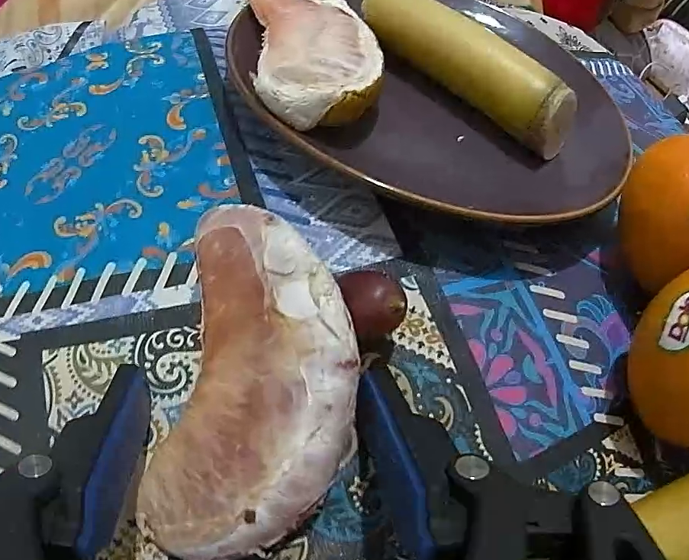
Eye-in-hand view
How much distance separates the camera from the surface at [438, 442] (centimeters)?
Approximately 8.9 centimeters.
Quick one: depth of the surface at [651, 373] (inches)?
The camera is 4.7 inches from the surface at [651, 373].
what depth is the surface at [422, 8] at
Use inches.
It's 7.4 inches away.
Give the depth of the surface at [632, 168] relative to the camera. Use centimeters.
Maybe 15.5 centimeters.
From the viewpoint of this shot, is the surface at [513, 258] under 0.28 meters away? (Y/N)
Y
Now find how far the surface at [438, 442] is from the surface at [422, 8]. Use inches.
Around 7.3 inches.
